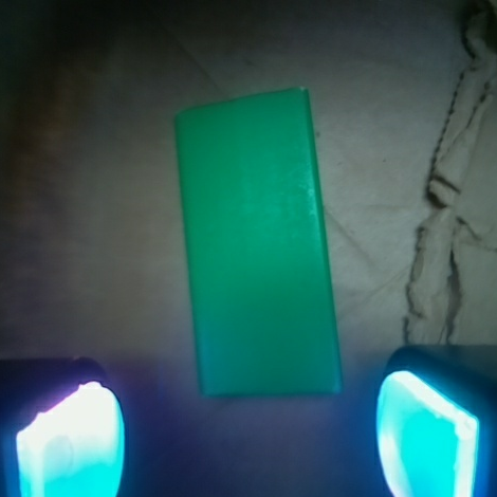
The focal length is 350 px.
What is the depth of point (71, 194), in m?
0.11
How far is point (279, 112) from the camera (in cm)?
10.0
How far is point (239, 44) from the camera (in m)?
0.11
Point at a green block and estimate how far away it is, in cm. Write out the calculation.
Pixel: (264, 323)
Edge pixels: (241, 98), (272, 394)
Apparent span = √((272 - 241)² + (394 - 98)²) = 298 px
True span ≈ 8.5 cm
Depth = focal length × true span / apparent span = 350 × 8.5 / 298 = 10.0 cm
